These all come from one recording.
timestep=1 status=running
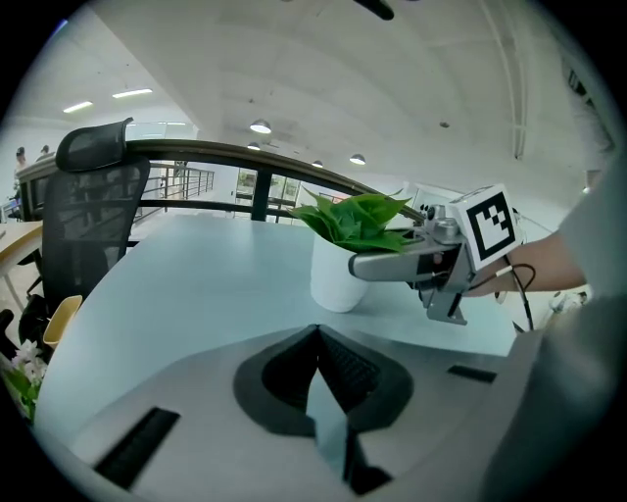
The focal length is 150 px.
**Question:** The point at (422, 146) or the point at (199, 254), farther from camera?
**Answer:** the point at (422, 146)

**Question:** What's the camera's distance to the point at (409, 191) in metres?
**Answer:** 4.64 metres

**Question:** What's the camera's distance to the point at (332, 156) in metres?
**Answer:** 6.75 metres

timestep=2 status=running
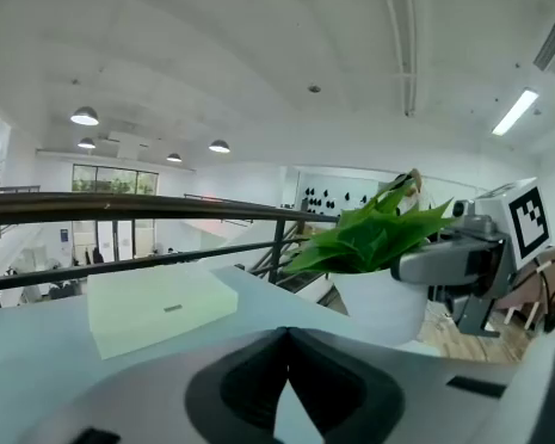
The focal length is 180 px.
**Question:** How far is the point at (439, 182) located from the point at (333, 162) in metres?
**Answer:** 2.24 metres

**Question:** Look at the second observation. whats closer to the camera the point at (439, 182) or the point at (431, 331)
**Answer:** the point at (431, 331)

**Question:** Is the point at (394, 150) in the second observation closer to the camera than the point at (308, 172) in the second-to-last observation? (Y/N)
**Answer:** N

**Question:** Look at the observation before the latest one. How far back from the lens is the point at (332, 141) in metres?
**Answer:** 5.27 metres

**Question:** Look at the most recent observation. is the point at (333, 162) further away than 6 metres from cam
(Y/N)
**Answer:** N

